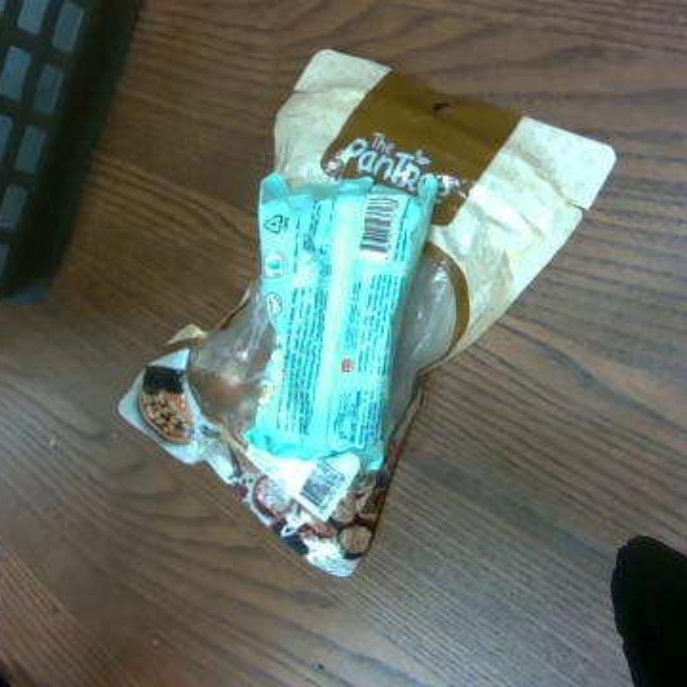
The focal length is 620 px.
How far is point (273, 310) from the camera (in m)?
0.259
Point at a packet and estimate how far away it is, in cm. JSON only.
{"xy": [373, 126], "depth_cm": 28.1}
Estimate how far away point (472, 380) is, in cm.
27.9
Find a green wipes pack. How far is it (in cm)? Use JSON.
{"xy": [344, 229], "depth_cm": 25.7}
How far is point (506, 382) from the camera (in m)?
0.271
